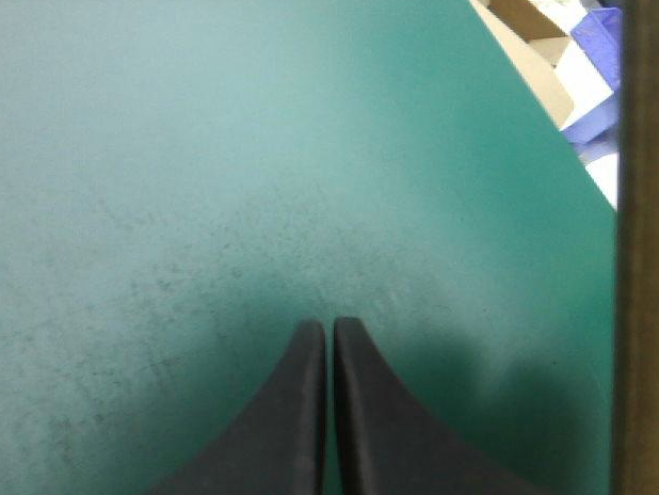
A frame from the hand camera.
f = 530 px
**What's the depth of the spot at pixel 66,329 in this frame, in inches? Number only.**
4.4

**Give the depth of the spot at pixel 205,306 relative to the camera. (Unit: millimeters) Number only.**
126

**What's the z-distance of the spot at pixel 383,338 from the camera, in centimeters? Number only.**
14.3

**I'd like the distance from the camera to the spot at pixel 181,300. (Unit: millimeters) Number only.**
124

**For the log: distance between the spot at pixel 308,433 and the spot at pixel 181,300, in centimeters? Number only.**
5.9

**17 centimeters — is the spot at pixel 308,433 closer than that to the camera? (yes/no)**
yes

